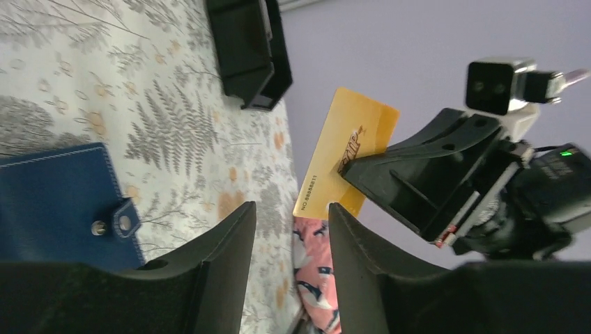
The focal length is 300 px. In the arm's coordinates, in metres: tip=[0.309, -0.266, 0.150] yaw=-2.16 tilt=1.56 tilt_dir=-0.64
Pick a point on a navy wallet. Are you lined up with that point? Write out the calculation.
Navy wallet: pixel (68, 217)
Spot straight below the gripper: (92, 237)
Offset right in the picture ≈ -0.018 m
Offset up in the picture ≈ 0.004 m
Picture right, in the arm's axes = (cos(yaw), sin(yaw)) = (cos(-2.16), sin(-2.16)) = (-0.556, -0.831)
Picture up, in the arm's axes = (-sin(yaw), cos(yaw)) = (0.831, -0.556)
Move = offset right × picture right + offset up × picture up = -0.018 × (-0.556, -0.831) + 0.004 × (0.831, -0.556) = (0.013, 0.013) m
New position = tip + move = (0.309, -0.266) + (0.013, 0.013) = (0.322, -0.253) m
Length of the move = √(0.013² + 0.013²) = 0.018 m
Lined up (within 0.02 m)? 0.018 < 0.02, so yes
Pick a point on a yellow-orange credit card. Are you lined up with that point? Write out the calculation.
Yellow-orange credit card: pixel (359, 123)
Spot straight below the gripper: (92, 237)
Offset right in the picture ≈ 0.016 m
Offset up in the picture ≈ 0.064 m
Picture right, in the arm's axes = (cos(yaw), sin(yaw)) = (cos(-2.16), sin(-2.16)) = (-0.556, -0.831)
Picture up, in the arm's axes = (-sin(yaw), cos(yaw)) = (0.831, -0.556)
Move = offset right × picture right + offset up × picture up = 0.016 × (-0.556, -0.831) + 0.064 × (0.831, -0.556) = (0.044, -0.049) m
New position = tip + move = (0.309, -0.266) + (0.044, -0.049) = (0.353, -0.315) m
Length of the move = √(0.044² + (-0.049)²) = 0.066 m
Lined up (within 0.02 m)? 0.066 ≥ 0.02, so no
